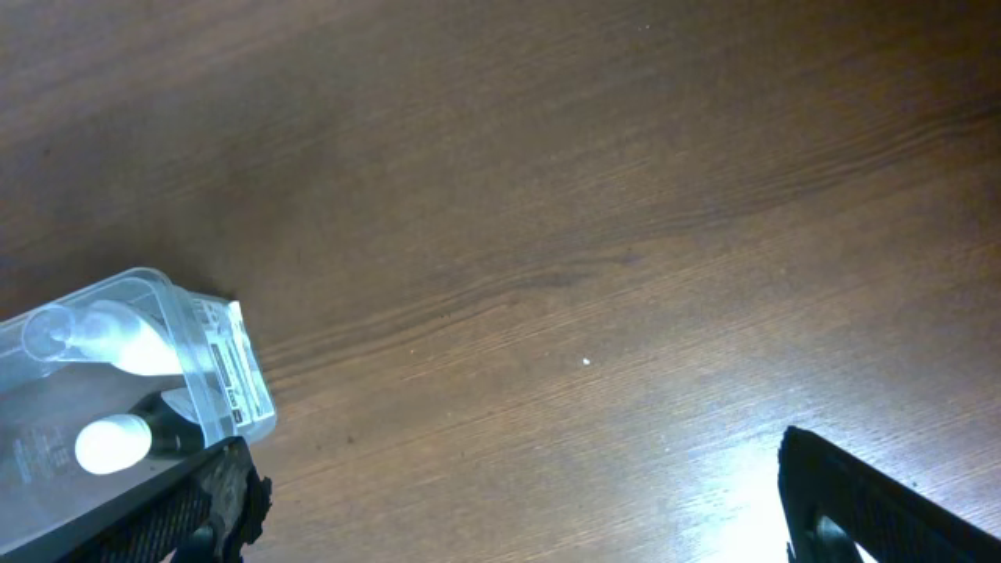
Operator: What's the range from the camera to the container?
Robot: 402 mm
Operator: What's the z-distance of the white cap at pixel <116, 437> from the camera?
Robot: 284 mm
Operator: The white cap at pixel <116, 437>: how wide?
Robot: 42 mm
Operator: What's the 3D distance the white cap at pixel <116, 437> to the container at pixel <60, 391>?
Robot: 178 mm
